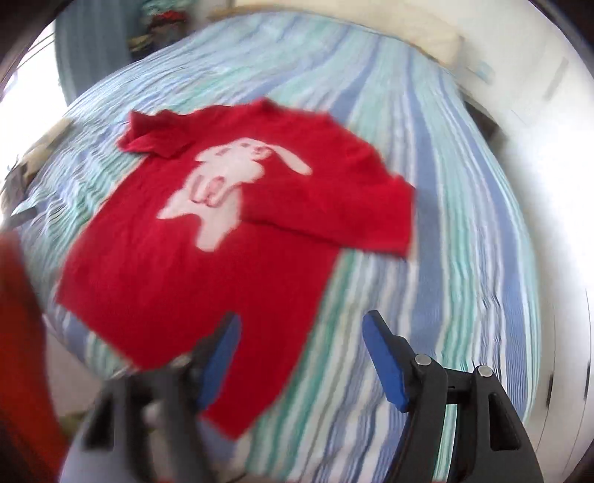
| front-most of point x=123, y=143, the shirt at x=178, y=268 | shirt at x=178, y=268 |
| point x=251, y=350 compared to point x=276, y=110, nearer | point x=251, y=350 |
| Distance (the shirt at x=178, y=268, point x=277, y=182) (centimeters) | 16.7 |
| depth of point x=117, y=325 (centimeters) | 18.0 |
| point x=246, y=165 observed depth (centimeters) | 30.4 |
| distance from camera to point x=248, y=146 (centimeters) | 32.4 |
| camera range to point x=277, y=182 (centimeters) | 29.6 |
